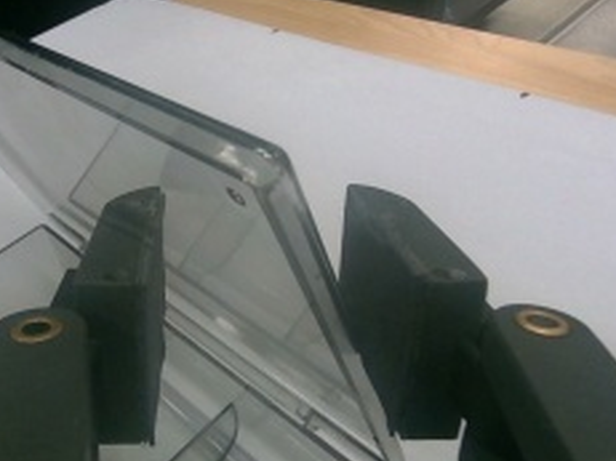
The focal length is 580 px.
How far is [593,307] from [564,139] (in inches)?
4.58

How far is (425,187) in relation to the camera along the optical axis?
12.40 inches

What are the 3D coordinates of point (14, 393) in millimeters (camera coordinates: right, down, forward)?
(-30, 17, 56)

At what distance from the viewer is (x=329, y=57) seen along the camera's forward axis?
0.428 meters

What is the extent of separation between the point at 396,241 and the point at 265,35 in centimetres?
41.0

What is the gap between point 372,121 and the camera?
36.5 centimetres

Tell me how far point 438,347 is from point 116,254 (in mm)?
47

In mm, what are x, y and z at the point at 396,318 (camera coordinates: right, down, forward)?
(12, 13, 86)

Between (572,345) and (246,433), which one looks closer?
(572,345)

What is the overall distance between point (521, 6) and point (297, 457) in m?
2.096

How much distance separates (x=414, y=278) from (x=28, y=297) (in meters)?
0.222

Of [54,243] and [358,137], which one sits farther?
[358,137]

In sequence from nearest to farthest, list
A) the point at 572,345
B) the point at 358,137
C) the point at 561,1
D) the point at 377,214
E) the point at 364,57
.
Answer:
the point at 572,345
the point at 377,214
the point at 358,137
the point at 364,57
the point at 561,1

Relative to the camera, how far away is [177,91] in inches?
16.25

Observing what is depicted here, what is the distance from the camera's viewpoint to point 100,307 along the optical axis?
0.236 ft

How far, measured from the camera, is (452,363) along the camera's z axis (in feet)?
0.275

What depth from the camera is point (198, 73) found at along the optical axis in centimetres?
43.0

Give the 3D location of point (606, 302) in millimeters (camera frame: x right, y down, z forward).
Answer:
(118, 29, 254)

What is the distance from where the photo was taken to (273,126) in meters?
0.369

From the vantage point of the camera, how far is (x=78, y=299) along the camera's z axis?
72 mm

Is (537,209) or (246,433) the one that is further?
(537,209)

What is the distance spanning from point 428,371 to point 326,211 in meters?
0.224

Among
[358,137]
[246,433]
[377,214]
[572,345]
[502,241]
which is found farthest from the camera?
[358,137]
